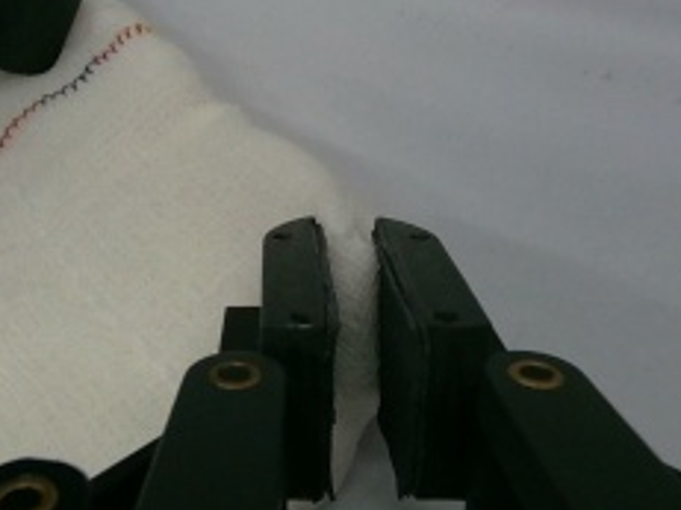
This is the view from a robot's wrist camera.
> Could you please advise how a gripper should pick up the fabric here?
Pinch a raised edge gently.
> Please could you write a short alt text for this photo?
A black robotic gripper holds the edge of a cream cloth over a pale surface.
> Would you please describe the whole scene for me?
Two black gripper jaws reach in from the bottom of the view, with a fold of cream-coloured cloth between them. The cloth has a line of red and dark blue stitching near the upper left, where part of a dark object is also visible. A plain, pale greyish surface fills the rest of the background.
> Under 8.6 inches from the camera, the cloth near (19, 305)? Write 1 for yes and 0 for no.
1
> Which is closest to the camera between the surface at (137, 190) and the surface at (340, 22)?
surface at (137, 190)
